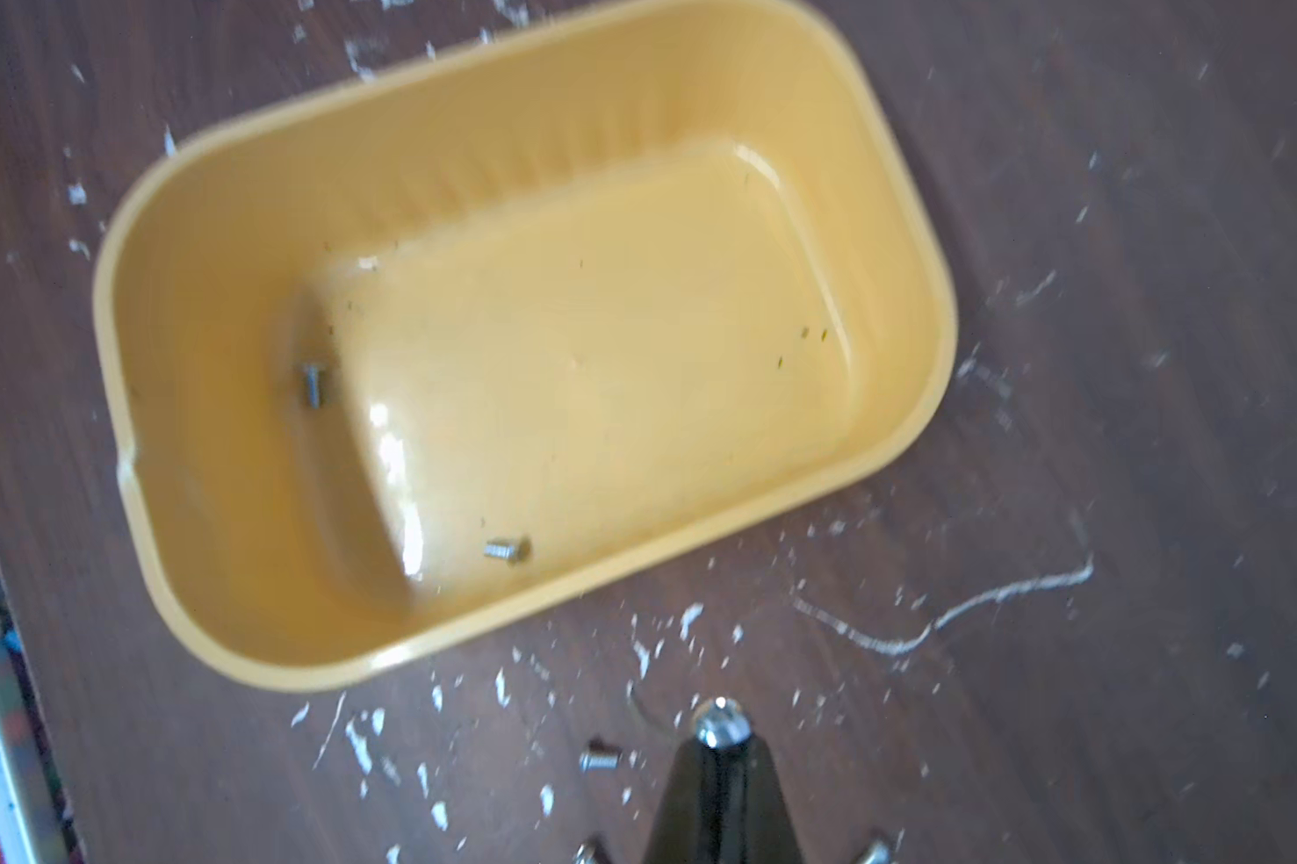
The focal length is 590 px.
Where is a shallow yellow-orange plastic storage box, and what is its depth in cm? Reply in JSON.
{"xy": [588, 244], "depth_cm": 25.1}
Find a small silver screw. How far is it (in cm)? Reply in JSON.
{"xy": [512, 551], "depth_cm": 22.7}
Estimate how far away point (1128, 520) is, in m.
0.243
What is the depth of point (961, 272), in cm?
25.7
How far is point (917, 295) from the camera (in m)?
0.203
